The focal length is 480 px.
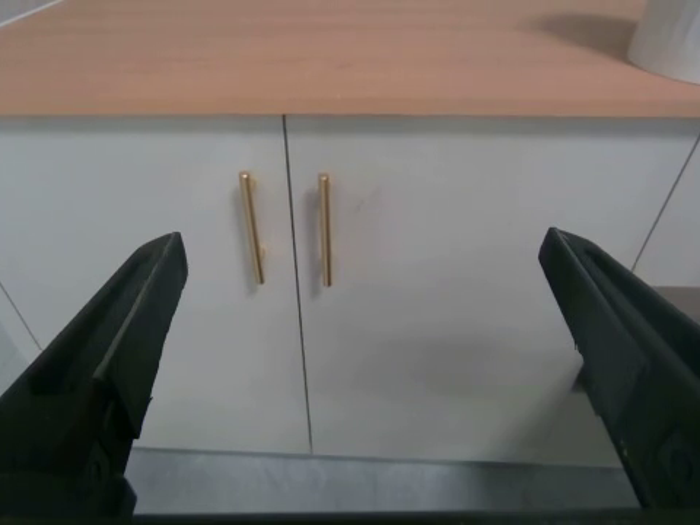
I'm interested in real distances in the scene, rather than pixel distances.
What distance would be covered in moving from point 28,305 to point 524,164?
60.8 cm

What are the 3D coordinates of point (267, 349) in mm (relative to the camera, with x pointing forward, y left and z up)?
(660, 116, -121)

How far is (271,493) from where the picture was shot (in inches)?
35.50

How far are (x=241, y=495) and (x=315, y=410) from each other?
289 mm

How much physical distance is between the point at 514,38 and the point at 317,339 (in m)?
0.45

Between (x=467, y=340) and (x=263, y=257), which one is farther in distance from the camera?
(x=467, y=340)

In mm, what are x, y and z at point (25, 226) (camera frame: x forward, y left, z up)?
(510, 358, 39)

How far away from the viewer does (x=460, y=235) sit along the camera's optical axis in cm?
53.6

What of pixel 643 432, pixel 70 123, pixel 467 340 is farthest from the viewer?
pixel 467 340

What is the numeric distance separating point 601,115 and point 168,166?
40.8cm

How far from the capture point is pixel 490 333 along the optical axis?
0.64 meters

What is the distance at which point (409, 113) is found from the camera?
0.43 m

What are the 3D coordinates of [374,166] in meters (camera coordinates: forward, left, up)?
(0.477, -0.022, 0.094)

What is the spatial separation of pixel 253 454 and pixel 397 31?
795mm

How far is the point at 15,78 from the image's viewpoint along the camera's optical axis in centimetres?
45.9

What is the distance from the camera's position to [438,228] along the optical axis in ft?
1.74

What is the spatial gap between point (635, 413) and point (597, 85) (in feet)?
1.48

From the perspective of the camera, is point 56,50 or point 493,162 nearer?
point 493,162

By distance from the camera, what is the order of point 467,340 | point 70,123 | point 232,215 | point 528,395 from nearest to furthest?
point 70,123 < point 232,215 < point 467,340 < point 528,395

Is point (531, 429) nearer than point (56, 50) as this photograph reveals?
No

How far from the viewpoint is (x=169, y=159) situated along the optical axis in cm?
46.3

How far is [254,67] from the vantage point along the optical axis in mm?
486

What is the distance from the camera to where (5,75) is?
1.535ft
